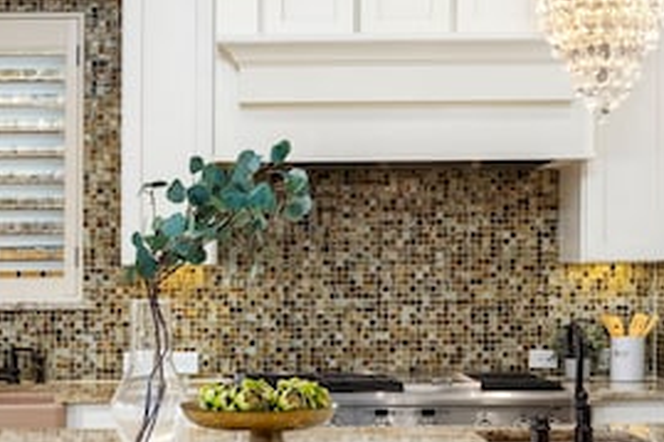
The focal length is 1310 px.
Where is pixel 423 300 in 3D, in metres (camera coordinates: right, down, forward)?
(0.37, 0.32, 5.33)

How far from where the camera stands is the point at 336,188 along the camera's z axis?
5331 millimetres

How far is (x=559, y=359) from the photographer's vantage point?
5.29m

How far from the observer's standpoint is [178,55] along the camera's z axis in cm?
487

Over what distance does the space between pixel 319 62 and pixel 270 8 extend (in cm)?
29

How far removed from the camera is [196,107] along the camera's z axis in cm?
487

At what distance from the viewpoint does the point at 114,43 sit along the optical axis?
17.4 feet

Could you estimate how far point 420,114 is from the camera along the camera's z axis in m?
4.83

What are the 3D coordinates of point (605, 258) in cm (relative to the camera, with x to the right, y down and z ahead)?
(103, 14, 500)

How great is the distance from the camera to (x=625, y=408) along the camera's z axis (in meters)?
4.68

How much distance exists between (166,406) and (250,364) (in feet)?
7.84

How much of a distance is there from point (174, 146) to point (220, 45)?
42cm

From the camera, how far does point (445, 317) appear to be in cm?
533

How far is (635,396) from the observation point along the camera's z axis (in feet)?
15.3

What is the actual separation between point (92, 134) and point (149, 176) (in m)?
0.54

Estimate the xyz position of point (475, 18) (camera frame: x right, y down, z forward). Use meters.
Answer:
(0.52, -0.74, 4.85)

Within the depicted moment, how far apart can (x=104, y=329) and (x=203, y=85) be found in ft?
3.62

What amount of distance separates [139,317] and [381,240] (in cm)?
250
